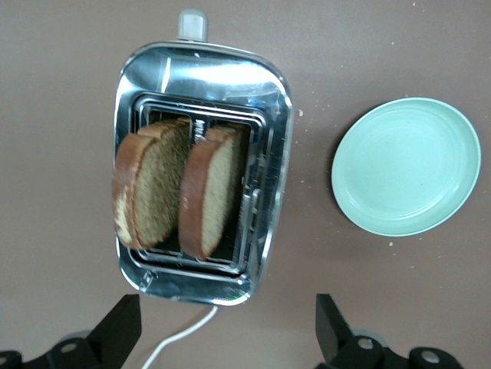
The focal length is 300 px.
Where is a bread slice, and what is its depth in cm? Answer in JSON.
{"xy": [150, 157], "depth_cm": 22.8}
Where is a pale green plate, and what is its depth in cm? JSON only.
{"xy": [406, 165], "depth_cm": 42.5}
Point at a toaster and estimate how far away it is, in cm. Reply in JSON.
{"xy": [189, 77], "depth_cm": 23.5}
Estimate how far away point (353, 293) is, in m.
0.506
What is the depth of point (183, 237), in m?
0.230
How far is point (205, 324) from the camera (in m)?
0.547
